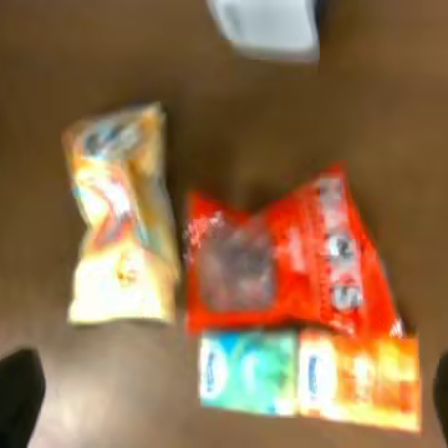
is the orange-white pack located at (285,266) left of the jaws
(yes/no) No.
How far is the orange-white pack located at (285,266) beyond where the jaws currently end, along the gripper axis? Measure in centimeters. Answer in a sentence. Only counting the approach direction, the orange-white pack located at (285,266) is forward of the fingertip plane by 16.9 cm.
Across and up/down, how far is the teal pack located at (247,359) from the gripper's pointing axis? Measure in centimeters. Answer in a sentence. To center the teal pack located at (247,359) on the tool axis, the gripper moves 0.6 cm right and 13.4 cm down.
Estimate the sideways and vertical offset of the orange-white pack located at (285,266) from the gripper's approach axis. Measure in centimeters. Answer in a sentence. In the gripper's own frame, pointing the fingers straight at the orange-white pack located at (285,266) calls for a shift of 3.3 cm right and 7.2 cm down.
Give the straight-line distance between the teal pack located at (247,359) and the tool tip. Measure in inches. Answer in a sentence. The gap from the gripper tips to the teal pack located at (247,359) is around 7.8 in.
